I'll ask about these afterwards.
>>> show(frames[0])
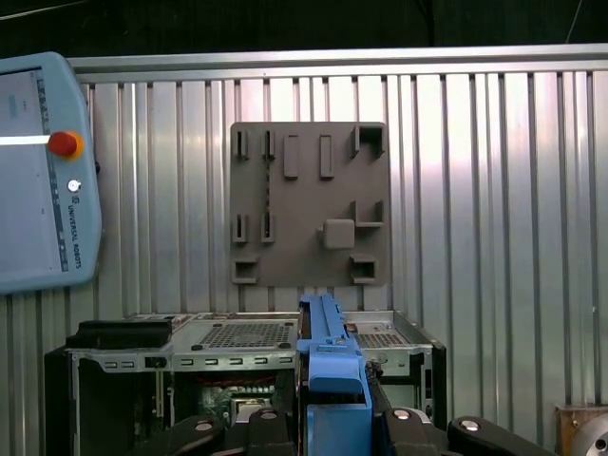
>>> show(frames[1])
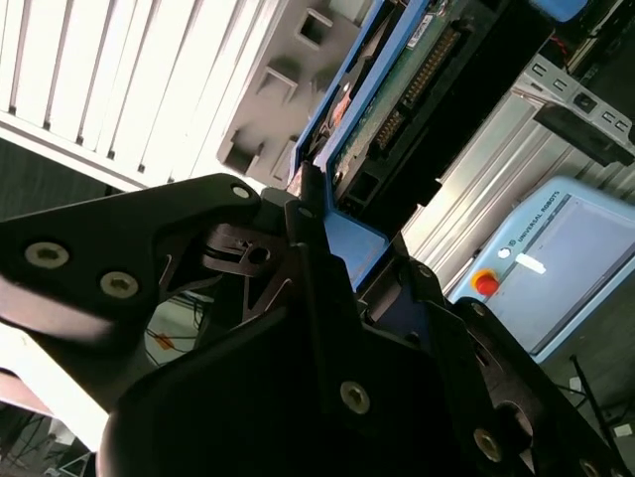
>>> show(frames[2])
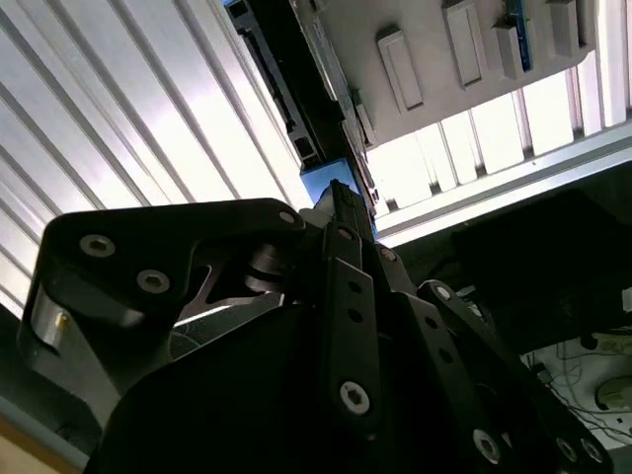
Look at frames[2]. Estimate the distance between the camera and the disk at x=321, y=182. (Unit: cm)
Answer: About 16.5 centimetres.
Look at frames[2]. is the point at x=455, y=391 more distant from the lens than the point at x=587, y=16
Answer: No.
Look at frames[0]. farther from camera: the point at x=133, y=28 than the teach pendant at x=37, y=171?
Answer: Yes.
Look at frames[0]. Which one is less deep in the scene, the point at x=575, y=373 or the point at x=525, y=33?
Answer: The point at x=575, y=373, by the look of it.
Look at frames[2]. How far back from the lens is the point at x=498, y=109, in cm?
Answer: 30.1 centimetres from the camera.
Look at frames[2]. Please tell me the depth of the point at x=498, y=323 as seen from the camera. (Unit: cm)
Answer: Its depth is about 106.2 centimetres.
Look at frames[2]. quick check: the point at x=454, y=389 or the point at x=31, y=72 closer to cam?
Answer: The point at x=454, y=389.
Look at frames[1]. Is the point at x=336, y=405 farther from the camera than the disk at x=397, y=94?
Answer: No.
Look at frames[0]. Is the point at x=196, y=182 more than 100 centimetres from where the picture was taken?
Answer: No.
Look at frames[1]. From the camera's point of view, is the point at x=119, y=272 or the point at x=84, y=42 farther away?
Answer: It would be the point at x=84, y=42.
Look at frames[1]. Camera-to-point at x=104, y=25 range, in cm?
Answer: Somewhere near 42.5 centimetres.
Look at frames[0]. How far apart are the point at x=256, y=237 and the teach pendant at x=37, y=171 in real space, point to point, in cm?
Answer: Just about 28.7 centimetres.
